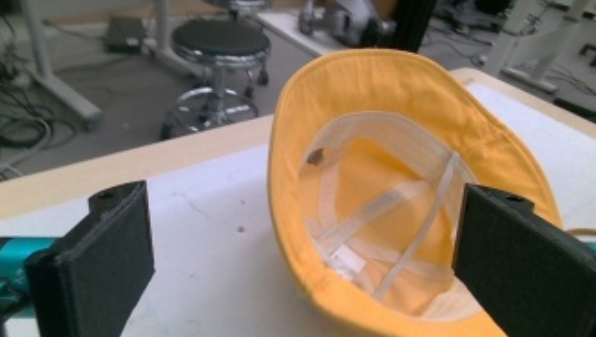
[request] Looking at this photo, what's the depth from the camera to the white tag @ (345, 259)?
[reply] 311 millimetres
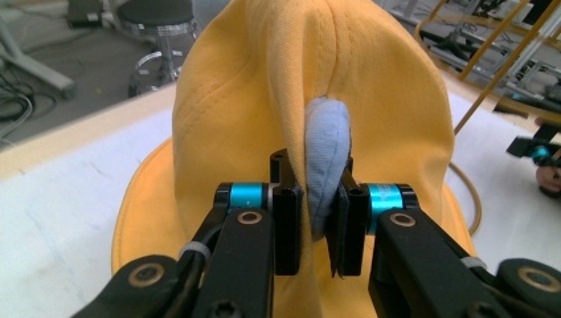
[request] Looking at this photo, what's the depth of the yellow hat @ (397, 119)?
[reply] 141 millimetres
